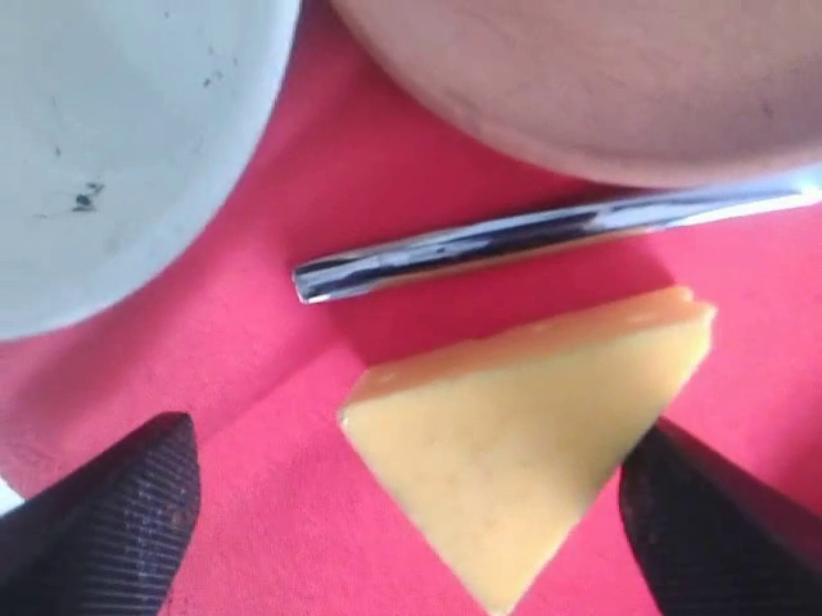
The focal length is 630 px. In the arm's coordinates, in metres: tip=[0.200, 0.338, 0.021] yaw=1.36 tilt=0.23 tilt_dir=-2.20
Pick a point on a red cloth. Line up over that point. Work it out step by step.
Red cloth: at (301, 535)
Where the gripper would land: (416, 460)
Gap right in the picture ≈ -0.034 m
Gap up in the picture ≈ -0.042 m
Picture right, in the arm's axes = (cos(yaw), sin(yaw)) = (cos(1.36), sin(1.36)) = (0.209, 0.978)
Picture up, in the arm's axes = (-sin(yaw), cos(yaw)) = (-0.978, 0.209)
Move = gap right × picture right + gap up × picture up = -0.034 × (0.209, 0.978) + (-0.042) × (-0.978, 0.209) = (0.034, -0.042) m
Target = tip + move = (0.200, 0.338) + (0.034, -0.042) = (0.234, 0.296) m
Length of the move = √(0.034² + (-0.042)²) = 0.054 m
Already lined up (within 0.02 m)? 0.054 ≥ 0.02, so no
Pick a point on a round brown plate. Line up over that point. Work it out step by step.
Round brown plate: at (649, 93)
Where the gripper would land: (416, 460)
Gap right in the picture ≈ 0.039 m
Gap up in the picture ≈ 0.069 m
Picture right, in the arm's axes = (cos(yaw), sin(yaw)) = (cos(1.36), sin(1.36)) = (0.209, 0.978)
Picture up, in the arm's axes = (-sin(yaw), cos(yaw)) = (-0.978, 0.209)
Move = gap right × picture right + gap up × picture up = 0.039 × (0.209, 0.978) + 0.069 × (-0.978, 0.209) = (-0.059, 0.053) m
Target = tip + move = (0.200, 0.338) + (-0.059, 0.053) = (0.141, 0.391) m
Length of the move = √((-0.059)² + 0.053²) = 0.079 m
Already lined up (within 0.02 m)? 0.079 ≥ 0.02, so no
